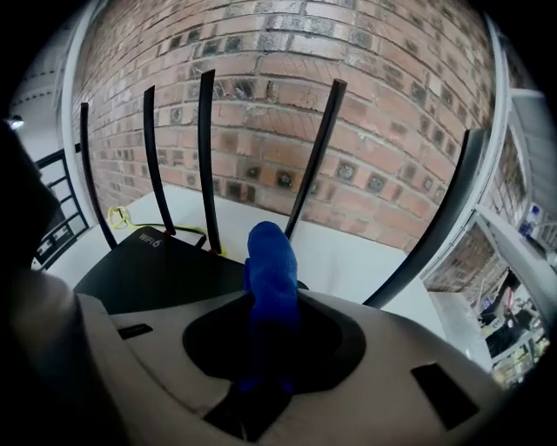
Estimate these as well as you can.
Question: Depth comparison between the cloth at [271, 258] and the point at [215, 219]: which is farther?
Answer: the point at [215, 219]

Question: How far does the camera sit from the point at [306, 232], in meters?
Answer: 0.31 meters

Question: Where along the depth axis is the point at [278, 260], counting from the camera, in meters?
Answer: 0.10 meters

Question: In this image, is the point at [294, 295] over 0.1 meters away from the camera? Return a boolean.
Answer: false

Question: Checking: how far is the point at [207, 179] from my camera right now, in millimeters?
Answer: 114 millimeters

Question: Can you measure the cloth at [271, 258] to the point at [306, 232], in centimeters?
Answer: 23 centimeters

